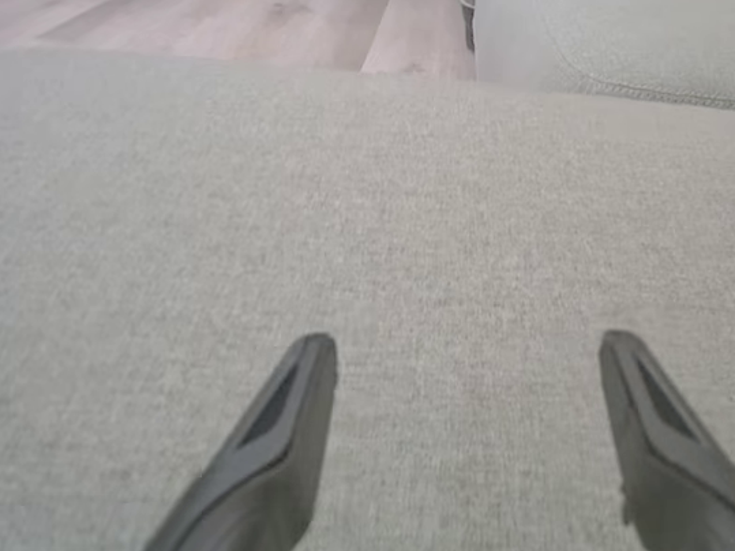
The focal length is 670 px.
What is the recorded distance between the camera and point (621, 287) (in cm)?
22.5

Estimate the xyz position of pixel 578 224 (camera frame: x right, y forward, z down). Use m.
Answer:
(0.084, 0.257, -0.021)

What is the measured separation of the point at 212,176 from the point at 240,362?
112 millimetres

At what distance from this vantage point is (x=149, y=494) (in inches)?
6.51

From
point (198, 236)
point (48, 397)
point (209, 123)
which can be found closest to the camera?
point (48, 397)

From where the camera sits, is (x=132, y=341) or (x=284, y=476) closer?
(x=284, y=476)

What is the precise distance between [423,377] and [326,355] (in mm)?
94

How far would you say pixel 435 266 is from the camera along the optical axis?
0.766ft

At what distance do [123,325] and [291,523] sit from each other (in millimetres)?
141

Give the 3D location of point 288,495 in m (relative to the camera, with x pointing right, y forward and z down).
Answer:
(-0.010, 0.083, 0.027)

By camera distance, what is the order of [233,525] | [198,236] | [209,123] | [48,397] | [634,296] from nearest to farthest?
[233,525] < [48,397] < [634,296] < [198,236] < [209,123]

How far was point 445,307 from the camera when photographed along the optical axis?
21.6 centimetres

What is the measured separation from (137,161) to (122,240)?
0.063 metres

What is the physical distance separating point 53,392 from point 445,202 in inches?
6.02

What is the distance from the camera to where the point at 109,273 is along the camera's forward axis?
23.1cm

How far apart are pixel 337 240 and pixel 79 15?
1.793 m

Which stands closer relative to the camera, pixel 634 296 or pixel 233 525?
pixel 233 525

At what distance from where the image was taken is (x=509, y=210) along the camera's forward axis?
0.870 ft

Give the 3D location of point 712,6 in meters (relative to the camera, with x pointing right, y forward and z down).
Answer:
(0.389, 0.715, -0.308)

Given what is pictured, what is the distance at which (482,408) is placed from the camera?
183mm

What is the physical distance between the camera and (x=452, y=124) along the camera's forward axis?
341 millimetres

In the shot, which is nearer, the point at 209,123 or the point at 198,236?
the point at 198,236

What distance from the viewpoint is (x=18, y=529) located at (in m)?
0.160
